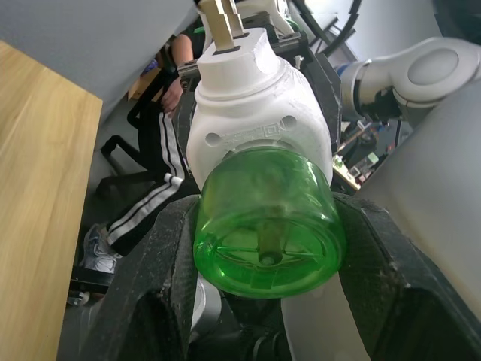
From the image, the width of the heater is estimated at 5 centimetres.
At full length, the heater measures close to 9 centimetres.
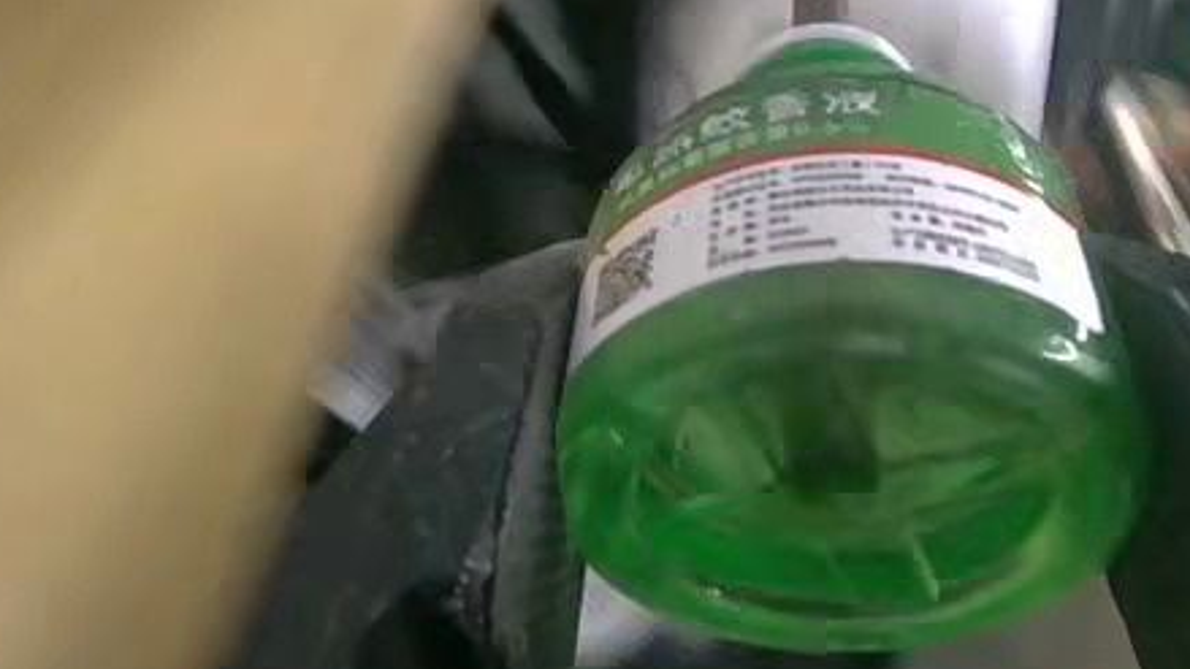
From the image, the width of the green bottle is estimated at 5 centimetres.
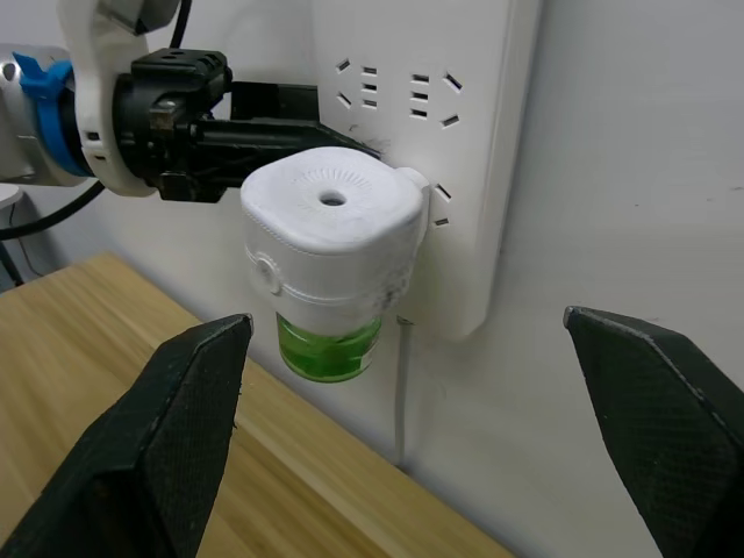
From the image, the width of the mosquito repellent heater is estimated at 5 centimetres.
